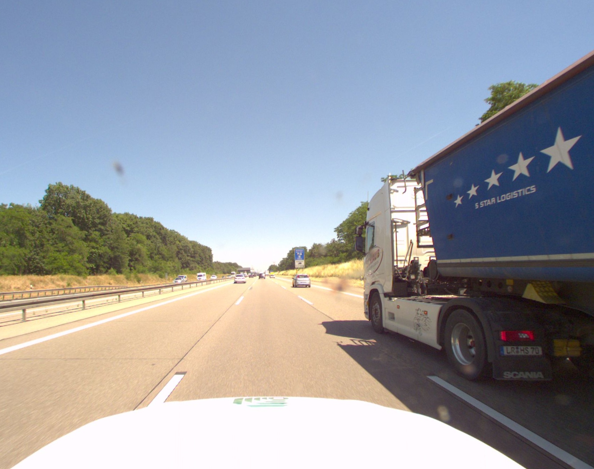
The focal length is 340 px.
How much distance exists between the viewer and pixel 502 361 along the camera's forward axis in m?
4.34

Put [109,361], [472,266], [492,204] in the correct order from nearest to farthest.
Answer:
[492,204], [472,266], [109,361]

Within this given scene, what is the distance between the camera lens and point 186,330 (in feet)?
28.8

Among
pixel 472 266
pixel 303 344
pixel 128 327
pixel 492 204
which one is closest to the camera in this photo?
pixel 492 204

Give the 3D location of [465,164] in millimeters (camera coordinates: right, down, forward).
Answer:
(2291, -923, 5191)

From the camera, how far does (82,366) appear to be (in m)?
5.19

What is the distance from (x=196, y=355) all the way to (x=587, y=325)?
216 inches

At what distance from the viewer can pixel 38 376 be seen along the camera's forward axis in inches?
181

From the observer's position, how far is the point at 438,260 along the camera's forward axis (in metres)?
7.09

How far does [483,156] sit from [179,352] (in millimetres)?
5861

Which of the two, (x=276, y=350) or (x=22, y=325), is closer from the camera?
(x=276, y=350)

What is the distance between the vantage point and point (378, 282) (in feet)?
28.7

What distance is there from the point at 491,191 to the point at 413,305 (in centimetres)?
273

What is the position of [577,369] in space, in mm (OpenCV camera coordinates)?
(2590, 1270, 3424)

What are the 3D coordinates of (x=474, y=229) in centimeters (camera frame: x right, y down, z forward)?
(253, -3, 532)

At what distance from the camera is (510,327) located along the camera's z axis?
4.18m

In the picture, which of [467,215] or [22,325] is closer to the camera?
[467,215]

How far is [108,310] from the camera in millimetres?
13737

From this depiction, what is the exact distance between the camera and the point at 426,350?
22.0 ft

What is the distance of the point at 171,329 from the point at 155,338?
1283 mm

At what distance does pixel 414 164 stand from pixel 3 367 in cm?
844

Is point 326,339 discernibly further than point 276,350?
Yes

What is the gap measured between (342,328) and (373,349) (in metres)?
2.48
